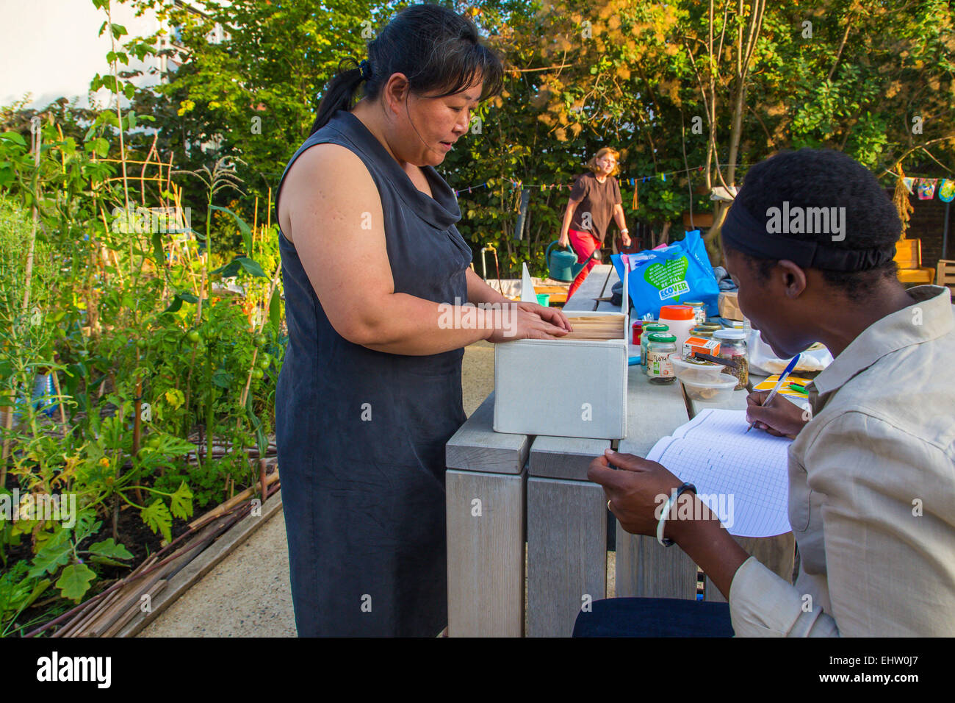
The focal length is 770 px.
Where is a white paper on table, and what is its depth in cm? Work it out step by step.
Pixel: (732, 470)
Edge pixels: (681, 426), (790, 528)
Size in pixels = √((790 - 681)² + (528 - 426)²) = 149 px
Real size ≈ 21.7 cm
Distance from the camera = focal length × real size / size in pixels = 770 × 21.7 / 149 = 112.1 cm
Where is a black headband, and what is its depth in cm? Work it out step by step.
Pixel: (795, 248)
Edge pixels: (720, 229), (888, 260)
Size in pixels = √((888 - 720)² + (260 - 229)²) = 171 px
Real size ≈ 19.5 cm
Distance from the camera = focal length × real size / size in pixels = 770 × 19.5 / 171 = 87.8 cm
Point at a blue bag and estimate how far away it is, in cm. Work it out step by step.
Pixel: (669, 276)
Edge pixels: (621, 279), (712, 273)
Size in pixels = √((712 - 621)² + (279 - 273)²) = 91 px
Real size ≈ 26.4 cm
Distance from the camera = focal length × real size / size in pixels = 770 × 26.4 / 91 = 223.4 cm
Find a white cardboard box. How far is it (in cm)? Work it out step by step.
Pixel: (563, 382)
Edge pixels: (494, 398), (626, 369)
Size in pixels = √((626 - 494)² + (398 - 369)²) = 135 px
Real size ≈ 20.4 cm
Distance from the camera = focal length × real size / size in pixels = 770 × 20.4 / 135 = 116.4 cm
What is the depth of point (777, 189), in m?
0.886
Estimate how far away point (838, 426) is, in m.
0.797
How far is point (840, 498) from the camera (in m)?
0.781
